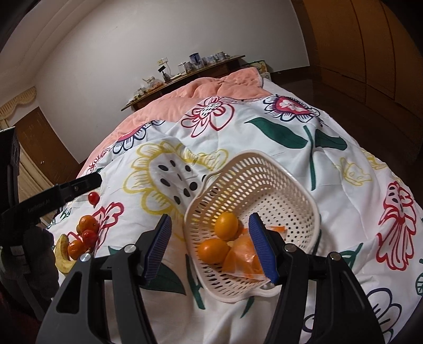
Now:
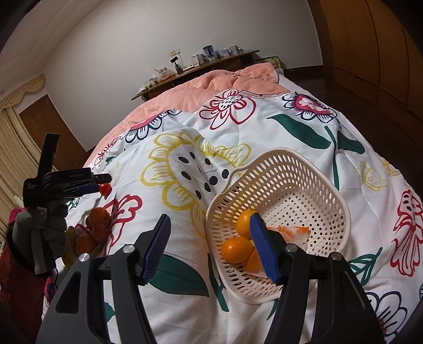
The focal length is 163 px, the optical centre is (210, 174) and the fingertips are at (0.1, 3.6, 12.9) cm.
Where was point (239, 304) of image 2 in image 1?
[216, 302]
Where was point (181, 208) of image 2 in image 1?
[159, 212]
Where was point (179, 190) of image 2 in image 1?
[158, 196]
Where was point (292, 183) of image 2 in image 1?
[267, 184]
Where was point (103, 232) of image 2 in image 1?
[93, 237]
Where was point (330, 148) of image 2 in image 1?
[306, 147]
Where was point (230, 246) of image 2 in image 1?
[206, 247]
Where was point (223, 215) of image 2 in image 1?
[201, 219]
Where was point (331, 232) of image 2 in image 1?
[307, 230]
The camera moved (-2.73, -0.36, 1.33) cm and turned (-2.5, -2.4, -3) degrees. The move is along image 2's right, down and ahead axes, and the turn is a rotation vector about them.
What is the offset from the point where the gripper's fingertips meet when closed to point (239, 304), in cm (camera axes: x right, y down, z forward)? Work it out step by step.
Match in image 1: (216, 302)
Lens distortion: too large to triangulate
Estimated depth: about 13.6 cm
Right of the camera: about 3.2 cm
Down from the camera: about 14.4 cm
From the fingertips = (right, down, depth) - fingertips = (3.2, 14.4, 13.6) - (0.1, 3.6, 12.9) = (3.1, 10.8, 0.7) cm
Would closing now pinch that exact spot? no
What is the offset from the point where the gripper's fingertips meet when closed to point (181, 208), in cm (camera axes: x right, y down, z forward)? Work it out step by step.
Match in image 1: (159, 212)
Lens distortion: too large to triangulate
Estimated depth: about 20.8 cm
Right of the camera = (x - centre x) * depth / focal length = (181 - 210) * 20.8 / 163 = -3.7 cm
Down from the camera = (y - centre y) * depth / focal length = (208 - 174) * 20.8 / 163 = 4.3 cm
From the fingertips = (right, down, depth) - fingertips = (-3.7, 4.3, 20.8) - (0.1, 3.6, 12.9) = (-3.8, 0.7, 7.9) cm
Would closing now pinch that exact spot? no
